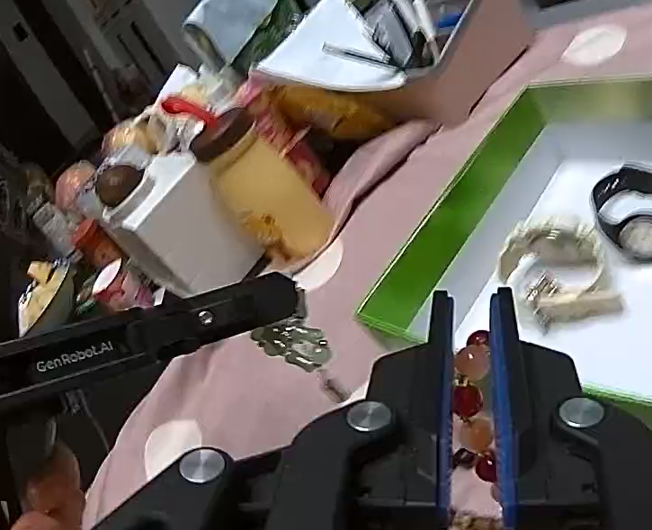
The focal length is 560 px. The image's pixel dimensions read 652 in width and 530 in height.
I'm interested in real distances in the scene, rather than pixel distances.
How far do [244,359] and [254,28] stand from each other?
0.435m

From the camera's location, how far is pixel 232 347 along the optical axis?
473 mm

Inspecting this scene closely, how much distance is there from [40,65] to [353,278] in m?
5.151

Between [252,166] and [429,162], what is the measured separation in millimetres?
162

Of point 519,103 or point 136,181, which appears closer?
point 519,103

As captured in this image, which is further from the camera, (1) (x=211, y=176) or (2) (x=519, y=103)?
(1) (x=211, y=176)

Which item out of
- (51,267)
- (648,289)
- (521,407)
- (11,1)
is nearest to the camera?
(521,407)

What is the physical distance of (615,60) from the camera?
428 millimetres

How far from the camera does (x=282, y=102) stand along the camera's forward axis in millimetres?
544

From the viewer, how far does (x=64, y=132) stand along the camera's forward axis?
469.6cm

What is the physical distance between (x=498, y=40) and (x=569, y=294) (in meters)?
0.350

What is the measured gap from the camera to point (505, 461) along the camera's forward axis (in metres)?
0.078

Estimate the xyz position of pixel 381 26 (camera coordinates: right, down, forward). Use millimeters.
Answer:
(51, -244, 532)

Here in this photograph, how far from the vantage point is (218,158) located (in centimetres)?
45.0

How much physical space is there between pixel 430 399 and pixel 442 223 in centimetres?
23.1

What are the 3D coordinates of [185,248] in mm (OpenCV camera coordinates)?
(-132, -11, 509)

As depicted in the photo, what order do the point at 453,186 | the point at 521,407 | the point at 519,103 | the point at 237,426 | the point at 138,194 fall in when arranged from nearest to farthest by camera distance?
the point at 521,407 → the point at 453,186 → the point at 519,103 → the point at 237,426 → the point at 138,194

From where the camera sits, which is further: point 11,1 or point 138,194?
point 11,1

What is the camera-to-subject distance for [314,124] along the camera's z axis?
54.6 cm

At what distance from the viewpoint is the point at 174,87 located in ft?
2.475

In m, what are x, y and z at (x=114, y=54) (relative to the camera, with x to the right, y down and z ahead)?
(-1.863, -1.625, 4.191)

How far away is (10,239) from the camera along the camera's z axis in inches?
8.73

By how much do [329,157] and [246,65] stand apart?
0.559ft
